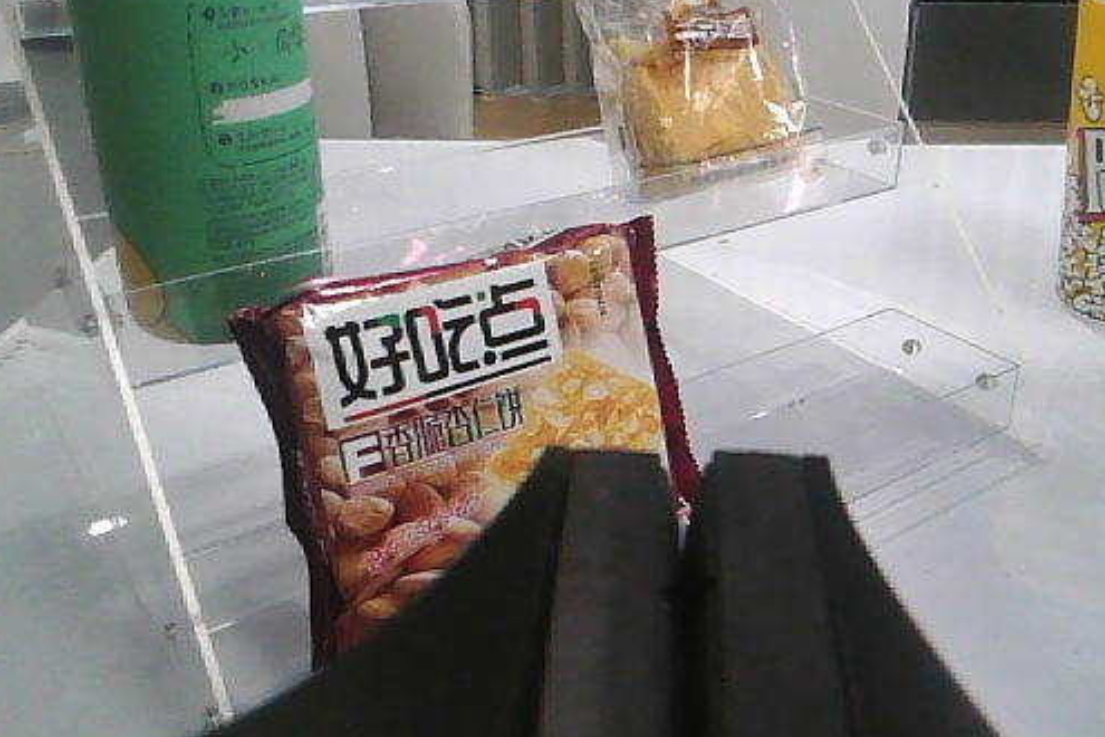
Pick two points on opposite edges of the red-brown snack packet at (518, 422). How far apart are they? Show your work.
Real span: about 13.9 cm
Edge pixels: (283, 482), (675, 383)
Apparent span = sqrt((675 - 283)^2 + (482 - 383)^2) = 404 px
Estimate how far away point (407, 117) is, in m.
1.61
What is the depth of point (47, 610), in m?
0.39
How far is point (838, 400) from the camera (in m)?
0.53
